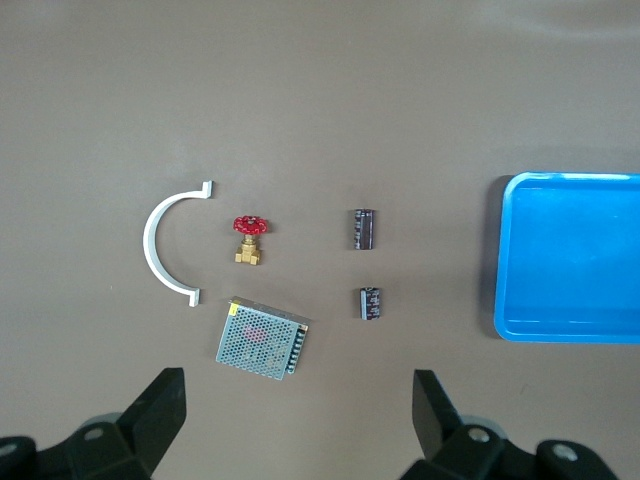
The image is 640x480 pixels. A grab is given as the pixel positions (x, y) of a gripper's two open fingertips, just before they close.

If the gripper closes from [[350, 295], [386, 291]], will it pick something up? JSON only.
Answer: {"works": true}

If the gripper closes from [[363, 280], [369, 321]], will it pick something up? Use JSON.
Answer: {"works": true}

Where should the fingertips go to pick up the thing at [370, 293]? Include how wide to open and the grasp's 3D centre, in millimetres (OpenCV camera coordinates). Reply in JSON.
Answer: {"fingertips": [[353, 301], [382, 301]], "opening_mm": 47, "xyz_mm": [73, 92, 625]}

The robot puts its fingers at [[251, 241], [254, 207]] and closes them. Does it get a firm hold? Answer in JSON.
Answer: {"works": true}

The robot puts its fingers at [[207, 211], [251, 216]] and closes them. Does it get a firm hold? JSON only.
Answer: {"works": false, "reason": "finger_hits_object"}

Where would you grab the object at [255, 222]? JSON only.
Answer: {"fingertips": [[251, 238], [254, 210]]}

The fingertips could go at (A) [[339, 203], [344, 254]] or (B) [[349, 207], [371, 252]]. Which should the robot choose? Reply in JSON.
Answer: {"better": "B", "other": "misses"}

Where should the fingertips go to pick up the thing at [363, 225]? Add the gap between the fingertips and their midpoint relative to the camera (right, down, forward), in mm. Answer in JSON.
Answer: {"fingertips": [[347, 228], [377, 229]], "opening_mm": 47, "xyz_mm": [62, -24, 612]}

